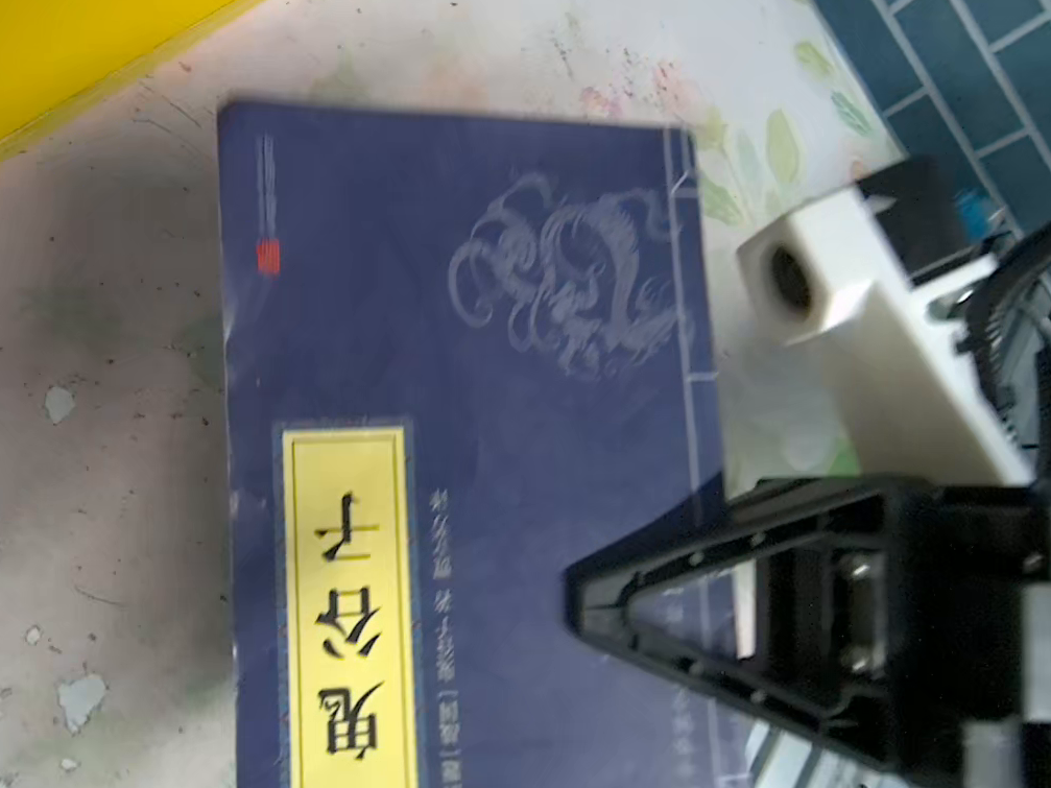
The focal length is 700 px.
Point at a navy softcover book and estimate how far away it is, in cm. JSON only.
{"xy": [470, 367], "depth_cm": 18.0}
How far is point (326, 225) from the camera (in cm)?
17.3
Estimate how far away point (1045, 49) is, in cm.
49.1
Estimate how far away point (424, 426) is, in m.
0.177
